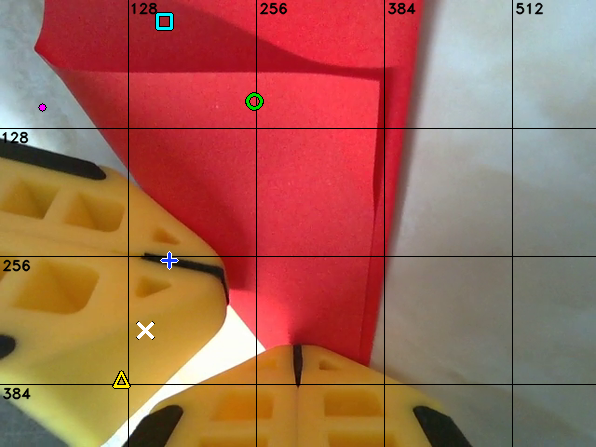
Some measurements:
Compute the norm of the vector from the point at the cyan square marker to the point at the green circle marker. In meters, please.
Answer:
0.031 meters.
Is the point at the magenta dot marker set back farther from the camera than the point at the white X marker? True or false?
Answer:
True.
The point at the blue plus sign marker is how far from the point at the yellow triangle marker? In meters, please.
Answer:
0.023 meters.
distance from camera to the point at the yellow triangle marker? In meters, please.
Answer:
0.066 meters.
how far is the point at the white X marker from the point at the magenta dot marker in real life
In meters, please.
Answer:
0.119 meters.
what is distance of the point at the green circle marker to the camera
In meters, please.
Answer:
0.069 meters.
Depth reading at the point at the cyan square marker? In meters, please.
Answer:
0.079 meters.
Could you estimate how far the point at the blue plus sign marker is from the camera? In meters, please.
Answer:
0.073 meters.
